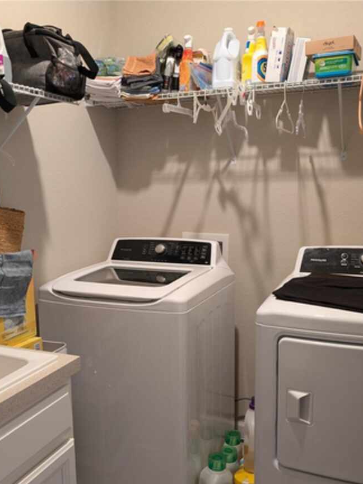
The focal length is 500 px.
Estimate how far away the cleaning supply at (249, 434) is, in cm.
204.2
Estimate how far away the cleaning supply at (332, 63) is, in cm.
211.0
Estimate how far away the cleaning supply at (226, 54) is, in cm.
223.4
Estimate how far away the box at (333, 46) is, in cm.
245.9
